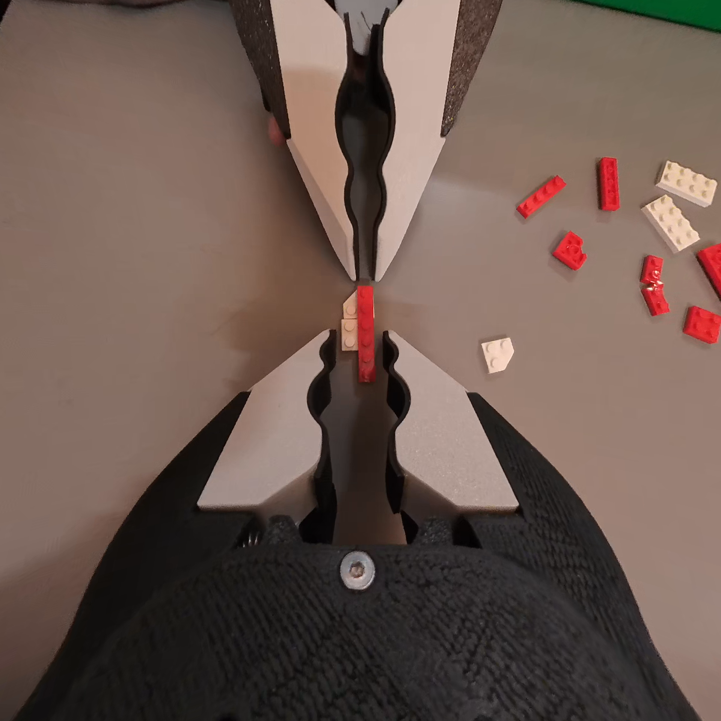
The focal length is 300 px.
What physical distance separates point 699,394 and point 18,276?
0.36 m

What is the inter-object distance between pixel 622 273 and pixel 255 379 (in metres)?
0.21

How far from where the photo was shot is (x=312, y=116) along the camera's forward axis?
11.6 centimetres

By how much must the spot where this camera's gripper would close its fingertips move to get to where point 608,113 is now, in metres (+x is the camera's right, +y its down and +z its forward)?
(0.155, -0.140, 0.035)

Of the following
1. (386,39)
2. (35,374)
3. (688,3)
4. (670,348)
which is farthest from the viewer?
(688,3)

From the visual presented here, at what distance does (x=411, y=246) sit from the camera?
16.7 centimetres

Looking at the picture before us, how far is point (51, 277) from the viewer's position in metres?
0.15

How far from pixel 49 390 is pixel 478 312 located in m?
0.22

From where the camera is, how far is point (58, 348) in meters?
0.15

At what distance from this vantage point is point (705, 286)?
0.565 feet

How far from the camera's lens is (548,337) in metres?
0.16

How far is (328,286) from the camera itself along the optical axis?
161 millimetres

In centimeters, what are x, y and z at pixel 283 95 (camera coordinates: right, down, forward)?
(-2.9, -9.9, 11.3)

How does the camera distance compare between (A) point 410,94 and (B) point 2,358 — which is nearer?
(A) point 410,94

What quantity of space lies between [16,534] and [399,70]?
246 millimetres

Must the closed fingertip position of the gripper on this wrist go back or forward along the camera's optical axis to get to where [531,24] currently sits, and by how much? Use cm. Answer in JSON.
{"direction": "forward", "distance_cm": 4.3}

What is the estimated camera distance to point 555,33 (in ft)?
0.64

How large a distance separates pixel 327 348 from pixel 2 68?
0.25 meters

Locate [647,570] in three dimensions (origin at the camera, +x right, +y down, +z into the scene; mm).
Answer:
(138, 101, 145)

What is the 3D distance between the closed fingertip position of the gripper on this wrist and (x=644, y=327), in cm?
15.7

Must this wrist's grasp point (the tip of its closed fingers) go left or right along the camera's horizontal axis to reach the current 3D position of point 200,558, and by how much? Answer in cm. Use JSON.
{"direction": "left", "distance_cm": 2.9}

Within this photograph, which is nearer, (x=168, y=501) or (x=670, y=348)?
(x=168, y=501)

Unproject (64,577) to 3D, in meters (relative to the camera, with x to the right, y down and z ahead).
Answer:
(-0.128, 0.094, 0.131)

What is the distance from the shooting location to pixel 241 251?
161mm

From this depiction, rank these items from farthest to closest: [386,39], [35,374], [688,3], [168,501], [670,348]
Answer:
[688,3] > [670,348] > [35,374] > [386,39] > [168,501]

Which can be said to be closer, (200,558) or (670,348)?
(200,558)

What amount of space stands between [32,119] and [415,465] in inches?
10.48
